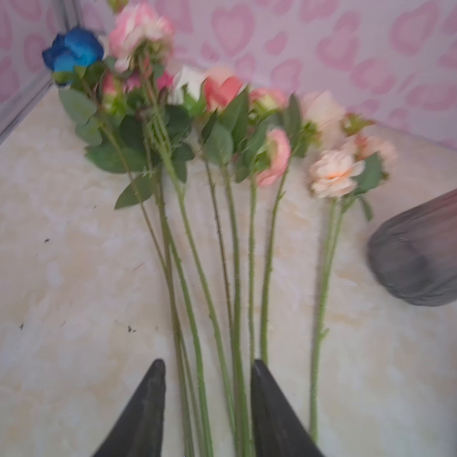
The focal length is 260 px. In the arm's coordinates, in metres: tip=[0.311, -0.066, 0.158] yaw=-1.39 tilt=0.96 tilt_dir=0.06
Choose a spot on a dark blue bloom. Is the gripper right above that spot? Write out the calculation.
Dark blue bloom: at (72, 52)
Where the gripper would land: (176, 374)
Offset right in the image: about -0.139 m
Offset up in the image: about 0.312 m
Image right, in the arm's axes = (cos(yaw), sin(yaw)) = (cos(-1.39), sin(-1.39)) = (0.180, -0.984)
Image up, in the arm's axes = (-sin(yaw), cos(yaw)) = (0.984, 0.180)
Move = offset right * image right + offset up * image up = -0.139 * (0.180, -0.984) + 0.312 * (0.984, 0.180) = (0.282, 0.193) m
Target = tip + move = (0.311, -0.066) + (0.282, 0.193) = (0.593, 0.127) m
Length of the move = sqrt(0.282^2 + 0.193^2) = 0.342 m
Lined up (within 0.02 m)? 0.342 >= 0.02, so no
